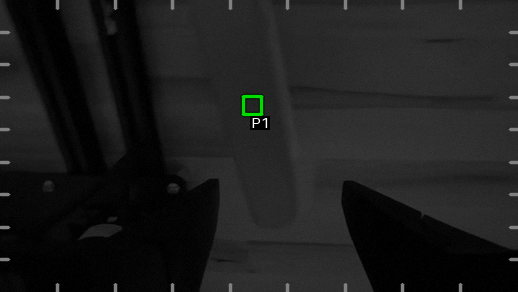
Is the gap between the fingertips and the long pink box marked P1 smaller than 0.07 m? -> Yes.
